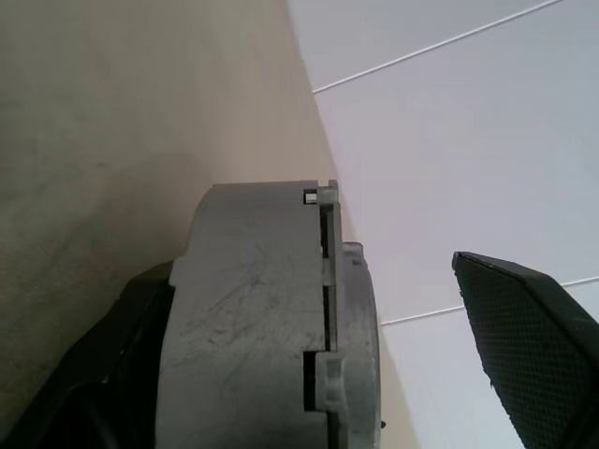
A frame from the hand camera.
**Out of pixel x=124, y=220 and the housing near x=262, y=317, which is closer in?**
housing near x=262, y=317

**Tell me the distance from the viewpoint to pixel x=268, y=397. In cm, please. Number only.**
6.0

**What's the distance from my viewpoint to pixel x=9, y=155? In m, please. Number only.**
0.073

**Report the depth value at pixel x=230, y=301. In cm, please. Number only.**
6.8

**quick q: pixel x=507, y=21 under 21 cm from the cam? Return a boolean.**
False

